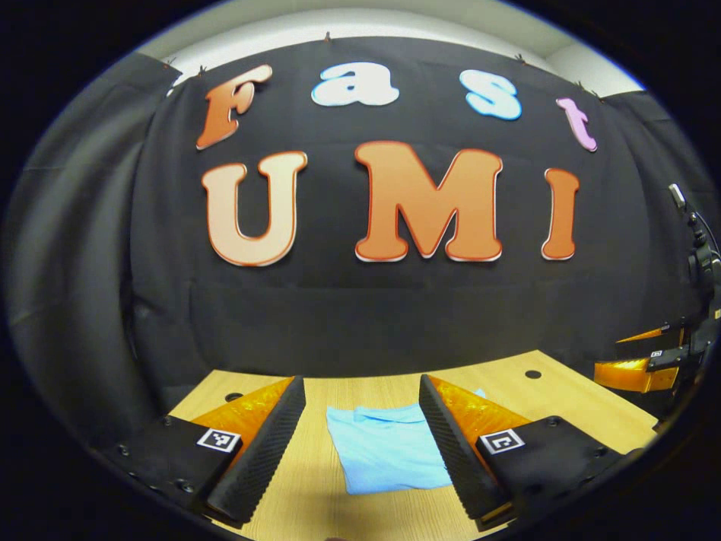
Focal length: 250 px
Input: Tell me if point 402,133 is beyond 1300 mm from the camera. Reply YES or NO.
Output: NO
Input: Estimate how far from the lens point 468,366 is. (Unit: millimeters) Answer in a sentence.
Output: In camera coordinates, point 468,366 has a depth of 664 mm.
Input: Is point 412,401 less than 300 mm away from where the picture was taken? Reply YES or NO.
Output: NO
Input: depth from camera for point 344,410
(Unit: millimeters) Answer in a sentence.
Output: The depth of point 344,410 is 490 mm.
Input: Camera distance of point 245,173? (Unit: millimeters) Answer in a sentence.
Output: From where the picture was taken, point 245,173 is about 529 mm away.
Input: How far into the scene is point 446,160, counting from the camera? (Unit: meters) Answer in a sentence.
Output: From the viewpoint of this photo, point 446,160 is 0.524 m away.
